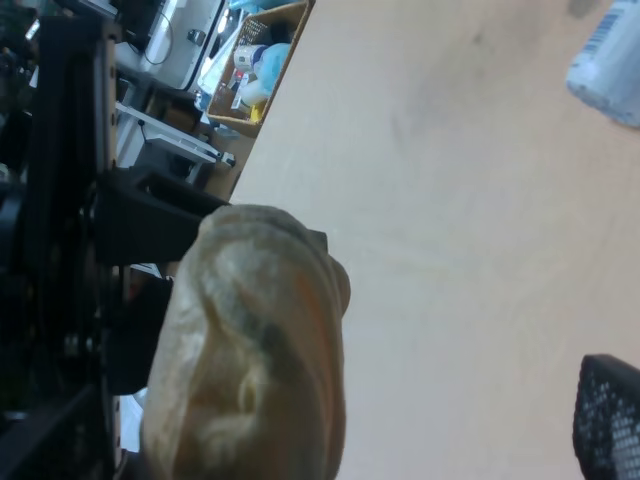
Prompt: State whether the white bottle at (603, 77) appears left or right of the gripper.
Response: Hmm, right.

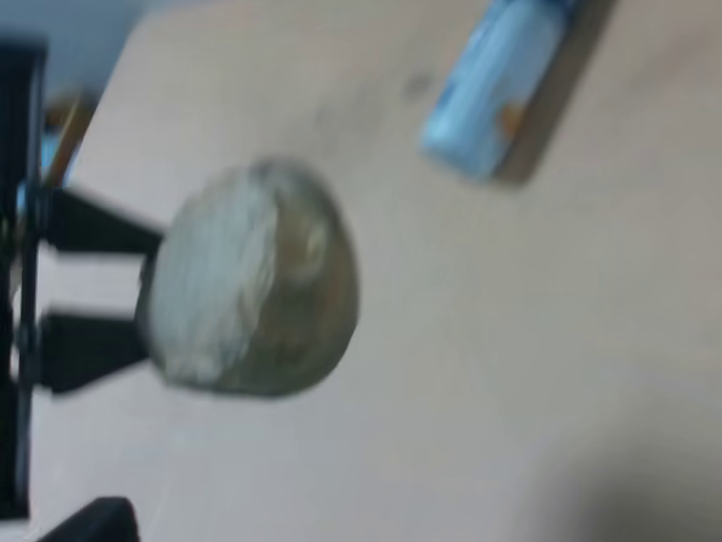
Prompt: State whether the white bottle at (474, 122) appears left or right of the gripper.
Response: Hmm, right.

